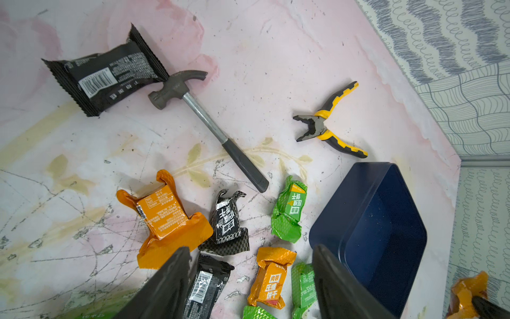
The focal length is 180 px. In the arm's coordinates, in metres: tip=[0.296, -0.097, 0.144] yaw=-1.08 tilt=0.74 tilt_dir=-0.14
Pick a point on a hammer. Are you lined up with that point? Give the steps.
Hammer: at (205, 118)
Going straight down, the gripper lands at: (201, 214)
Error right in the image ≈ 0.000 m
Error up in the image ≈ 0.101 m
Image right, in the arm's axes = (cos(yaw), sin(yaw)) = (cos(-1.08), sin(-1.08)) = (0.471, -0.882)
Image up, in the arm's axes = (-sin(yaw), cos(yaw)) = (0.882, 0.471)
Move = error right * image right + error up * image up = 0.000 * (0.471, -0.882) + 0.101 * (0.882, 0.471) = (0.089, 0.048) m
Target = tip + move = (0.296, -0.097) + (0.089, 0.048) = (0.385, -0.049) m
Distance to move = sqrt(0.089^2 + 0.048^2) = 0.101 m
Lined up (within 0.02 m)? 0.101 >= 0.02, so no
